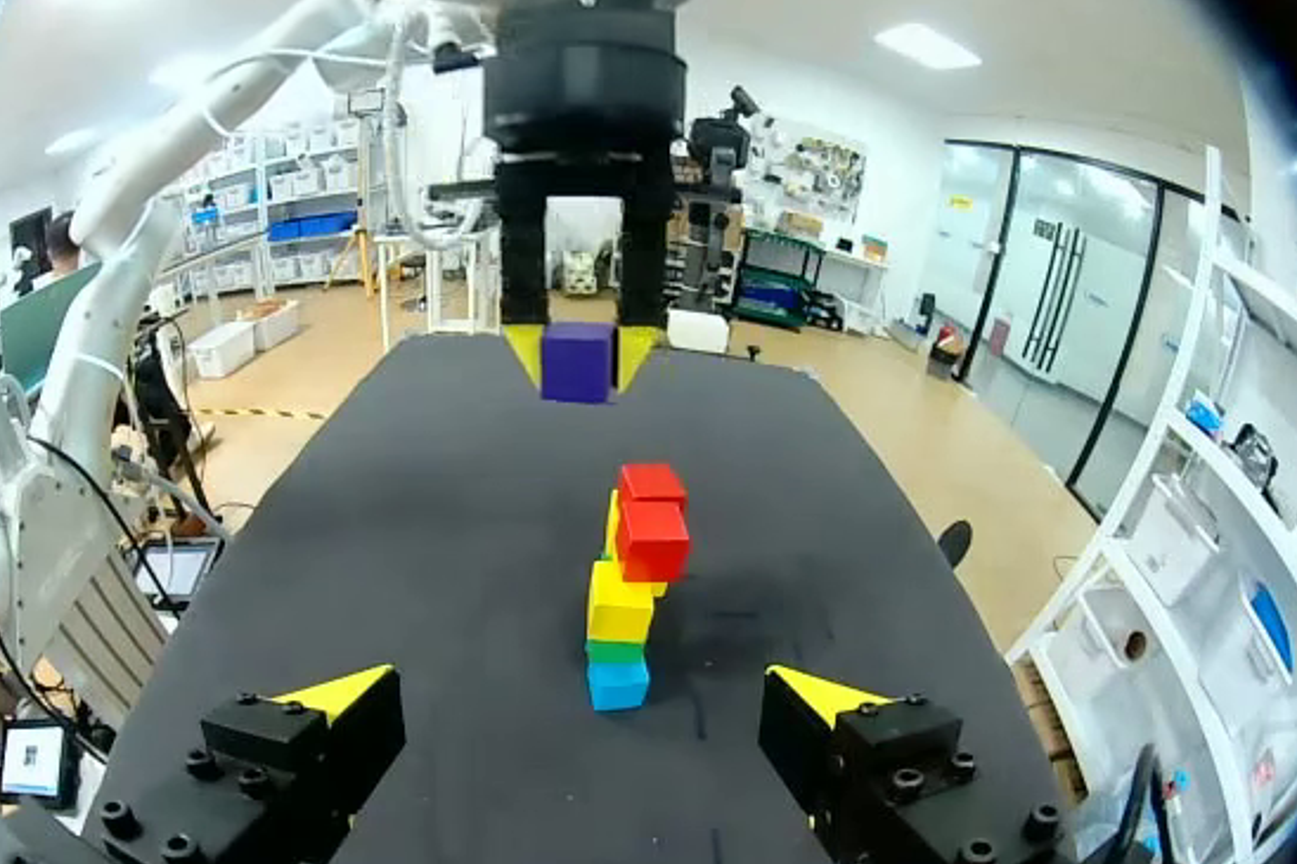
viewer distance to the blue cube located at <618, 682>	27 cm
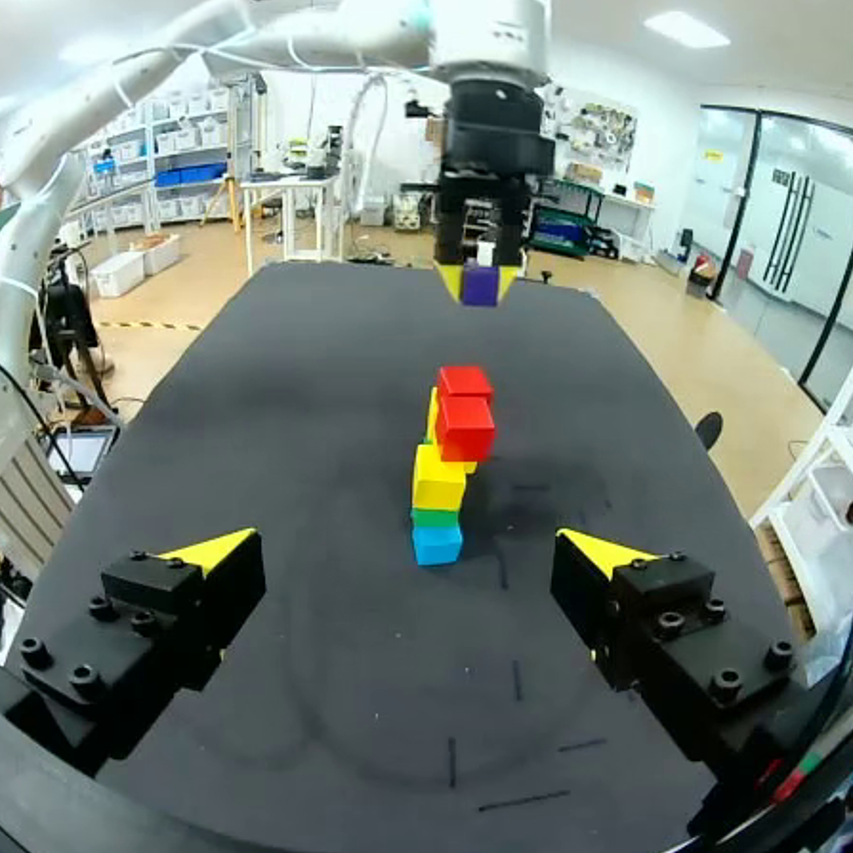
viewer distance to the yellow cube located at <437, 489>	25 cm
